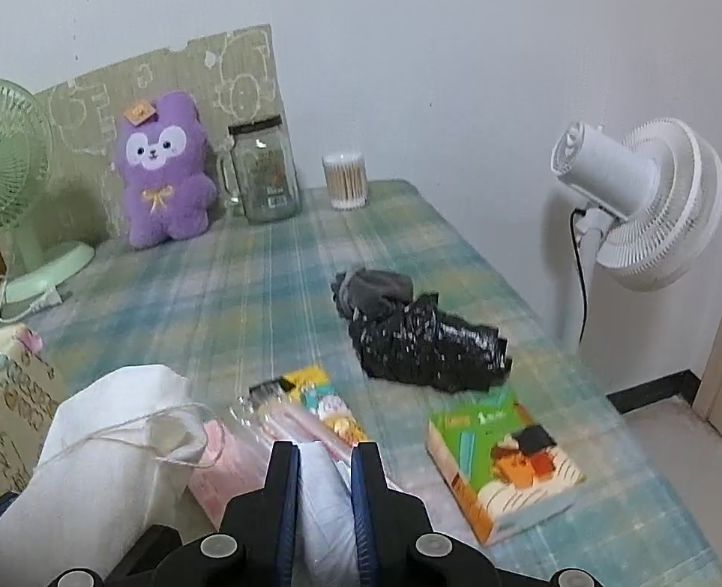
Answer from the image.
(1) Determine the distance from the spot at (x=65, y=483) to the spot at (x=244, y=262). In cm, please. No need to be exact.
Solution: 41 centimeters
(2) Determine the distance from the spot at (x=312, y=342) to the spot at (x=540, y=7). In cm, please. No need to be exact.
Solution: 70 centimeters
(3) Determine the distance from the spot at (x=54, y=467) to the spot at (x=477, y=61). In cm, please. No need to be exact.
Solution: 76 centimeters
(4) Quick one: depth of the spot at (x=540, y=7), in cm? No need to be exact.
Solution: 63 centimeters
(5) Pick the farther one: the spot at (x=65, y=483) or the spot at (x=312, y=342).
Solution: The spot at (x=312, y=342)
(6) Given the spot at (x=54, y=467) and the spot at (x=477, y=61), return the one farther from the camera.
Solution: The spot at (x=477, y=61)
